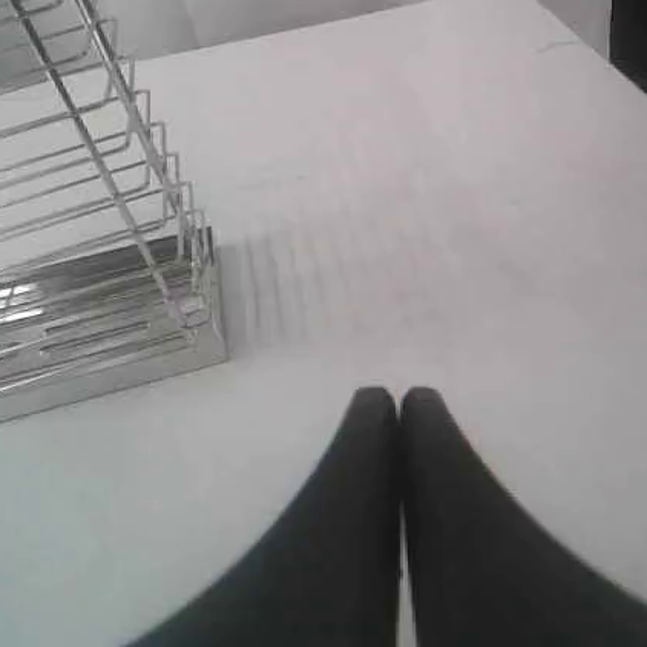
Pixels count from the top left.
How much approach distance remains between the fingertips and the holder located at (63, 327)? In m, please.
0.267 metres.

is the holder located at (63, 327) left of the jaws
Yes.

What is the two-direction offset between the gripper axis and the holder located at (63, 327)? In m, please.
Left 0.169 metres / down 0.111 metres.

